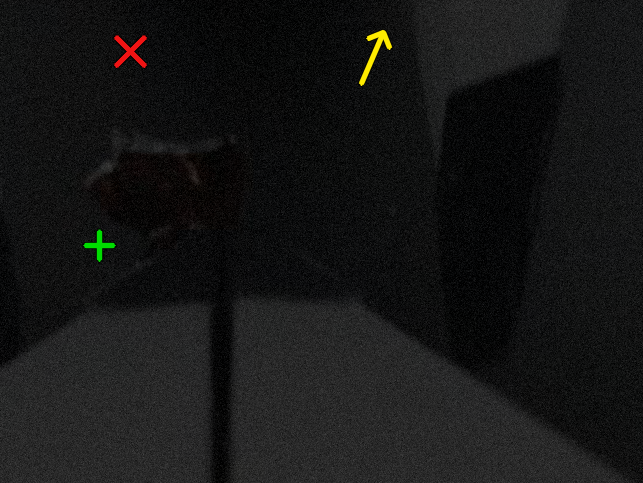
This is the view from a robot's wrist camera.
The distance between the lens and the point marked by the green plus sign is 43.5 centimetres.
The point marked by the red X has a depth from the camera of 49.1 centimetres.
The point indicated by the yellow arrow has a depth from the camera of 49.2 centimetres.
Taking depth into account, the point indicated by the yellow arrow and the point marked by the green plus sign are 12.1 centimetres apart.
